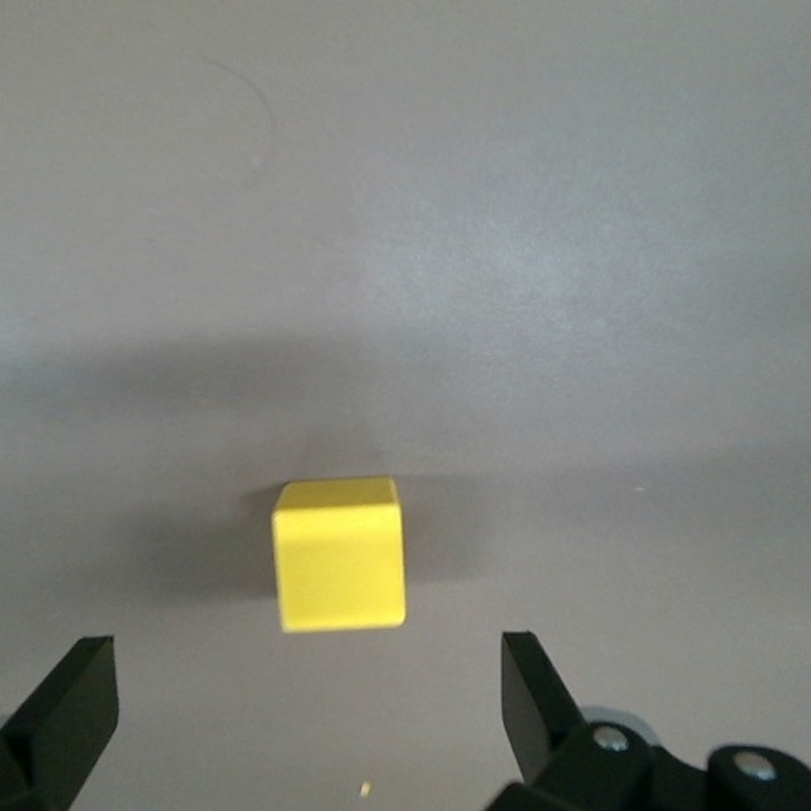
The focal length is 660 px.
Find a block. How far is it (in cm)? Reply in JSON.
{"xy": [342, 553], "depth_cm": 25.3}
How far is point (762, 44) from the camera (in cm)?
27.4
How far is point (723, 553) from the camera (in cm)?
30.2
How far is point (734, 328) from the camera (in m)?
0.289
